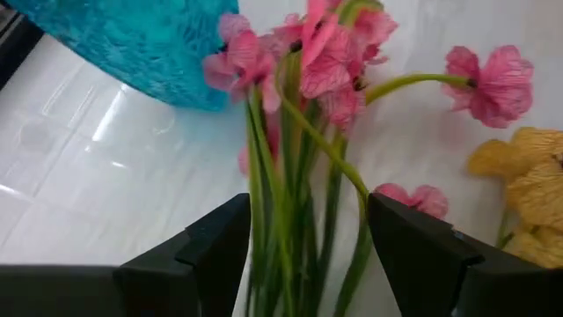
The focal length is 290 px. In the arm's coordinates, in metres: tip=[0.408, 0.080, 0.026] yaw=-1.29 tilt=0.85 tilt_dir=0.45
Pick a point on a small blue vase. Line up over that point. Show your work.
Small blue vase: at (147, 39)
Spot straight below the gripper: (316, 228)
Offset right in the picture ≈ -0.059 m
Offset up in the picture ≈ 0.063 m
Picture right, in the arm's axes = (cos(yaw), sin(yaw)) = (cos(-1.29), sin(-1.29)) = (0.277, -0.961)
Picture up, in the arm's axes = (-sin(yaw), cos(yaw)) = (0.961, 0.277)
Move = offset right × picture right + offset up × picture up = -0.059 × (0.277, -0.961) + 0.063 × (0.961, 0.277) = (0.044, 0.074) m
New position = tip + move = (0.408, 0.080) + (0.044, 0.074) = (0.452, 0.154) m
Length of the move = √(0.044² + 0.074²) = 0.086 m
Already lined up (within 0.02 m)? 0.086 ≥ 0.02, so no
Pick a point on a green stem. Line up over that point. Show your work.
Green stem: at (380, 91)
Spot straight below the gripper: (316, 228)
Offset right in the picture ≈ 0.039 m
Offset up in the picture ≈ 0.074 m
Picture right, in the arm's axes = (cos(yaw), sin(yaw)) = (cos(-1.29), sin(-1.29)) = (0.277, -0.961)
Picture up, in the arm's axes = (-sin(yaw), cos(yaw)) = (0.961, 0.277)
Move = offset right × picture right + offset up × picture up = 0.039 × (0.277, -0.961) + 0.074 × (0.961, 0.277) = (0.082, -0.017) m
New position = tip + move = (0.408, 0.080) + (0.082, -0.017) = (0.490, 0.063) m
Length of the move = √(0.082² + (-0.017)²) = 0.084 m
Already lined up (within 0.02 m)? 0.084 ≥ 0.02, so no
